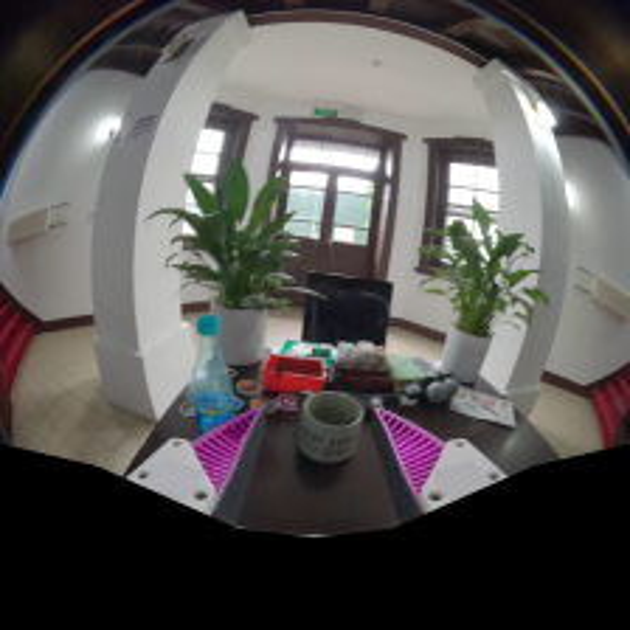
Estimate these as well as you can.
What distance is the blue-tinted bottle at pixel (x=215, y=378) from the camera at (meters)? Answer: 0.31 meters
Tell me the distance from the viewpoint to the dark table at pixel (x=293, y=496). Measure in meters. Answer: 0.28 meters
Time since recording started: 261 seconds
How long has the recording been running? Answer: 261 seconds
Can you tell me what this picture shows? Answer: A gripper with purple ribbed fingers reaches over a dark table holding a mug, a bottle, a red box and potted plants, in a white room with wood-framed windows and doors.
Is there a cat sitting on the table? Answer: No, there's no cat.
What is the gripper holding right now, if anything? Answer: The gripper isn't holding anything; its fingers are open with a mug just ahead of them.
